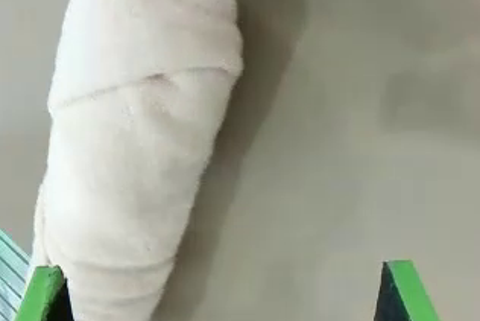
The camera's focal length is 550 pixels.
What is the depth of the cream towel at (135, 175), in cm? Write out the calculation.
Physical span ≈ 7.0 cm
Edges: (48, 151), (196, 192)
Apparent span = √((196 − 48)² + (192 − 151)²) = 154 px
Distance = focal length × physical span ÷ apparent span = 550 × 7.0 ÷ 154 = 25.0 cm
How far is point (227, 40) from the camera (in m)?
0.228
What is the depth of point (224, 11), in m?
0.233
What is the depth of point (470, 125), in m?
0.207
